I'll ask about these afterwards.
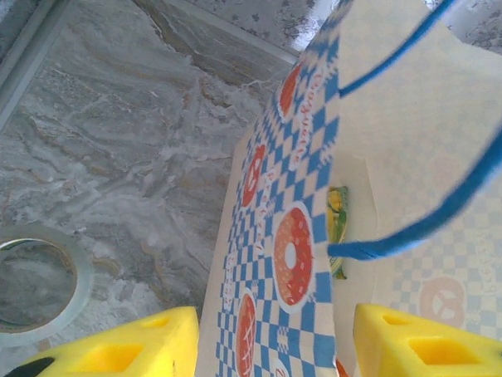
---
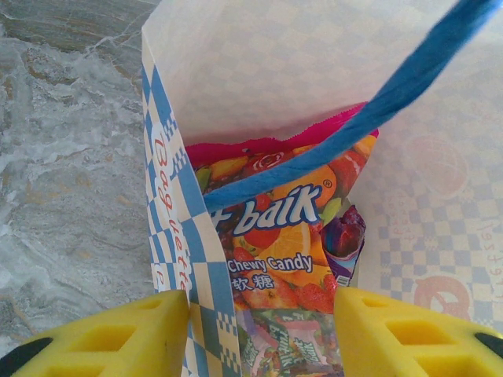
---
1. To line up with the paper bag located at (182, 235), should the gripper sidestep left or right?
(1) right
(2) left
2
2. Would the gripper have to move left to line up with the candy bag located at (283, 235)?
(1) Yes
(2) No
2
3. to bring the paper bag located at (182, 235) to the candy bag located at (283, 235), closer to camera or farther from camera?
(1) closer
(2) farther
2
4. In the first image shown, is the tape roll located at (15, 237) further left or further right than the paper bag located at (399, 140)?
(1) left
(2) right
1
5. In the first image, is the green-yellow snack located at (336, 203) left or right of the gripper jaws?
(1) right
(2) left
1
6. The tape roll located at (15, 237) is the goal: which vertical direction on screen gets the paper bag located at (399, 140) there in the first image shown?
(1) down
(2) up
1
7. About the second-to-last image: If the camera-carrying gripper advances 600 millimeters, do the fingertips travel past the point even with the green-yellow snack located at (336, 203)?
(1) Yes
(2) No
1
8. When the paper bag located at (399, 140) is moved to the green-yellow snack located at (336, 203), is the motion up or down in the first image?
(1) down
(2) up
1
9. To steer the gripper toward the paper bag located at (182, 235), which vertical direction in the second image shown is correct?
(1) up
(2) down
1
